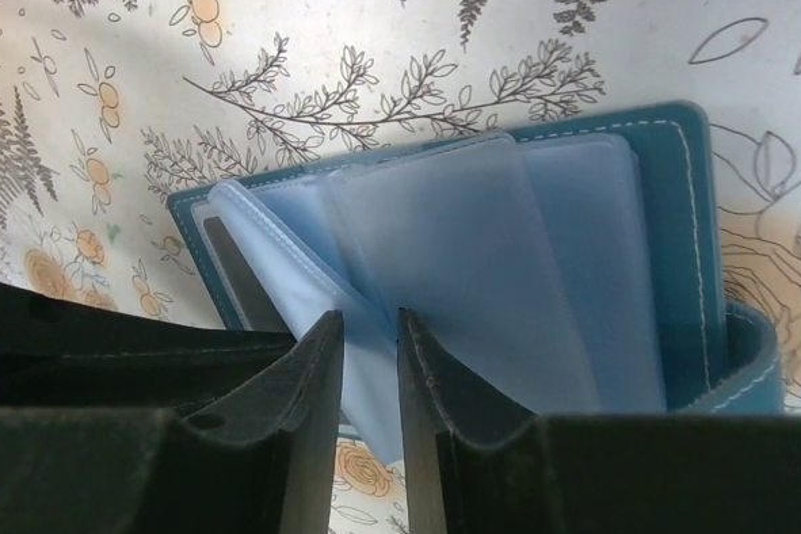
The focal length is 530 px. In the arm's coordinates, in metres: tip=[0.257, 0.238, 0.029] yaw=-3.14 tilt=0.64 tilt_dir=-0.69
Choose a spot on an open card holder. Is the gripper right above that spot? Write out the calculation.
Open card holder: at (679, 179)
Spot straight below the gripper: (375, 315)
Gap right in the picture ≈ 0.065 m
Gap up in the picture ≈ 0.049 m
Picture right, in the arm's axes = (cos(yaw), sin(yaw)) = (cos(-3.14), sin(-3.14)) = (-1.000, -0.002)
Picture up, in the arm's axes = (-sin(yaw), cos(yaw)) = (0.002, -1.000)
Move = gap right × picture right + gap up × picture up = 0.065 × (-1.000, -0.002) + 0.049 × (0.002, -1.000) = (-0.065, -0.049) m
Target = tip + move = (0.257, 0.238) + (-0.065, -0.049) = (0.192, 0.189) m
Length of the move = √((-0.065)² + (-0.049)²) = 0.081 m
Lined up (within 0.02 m)? 0.081 ≥ 0.02, so no
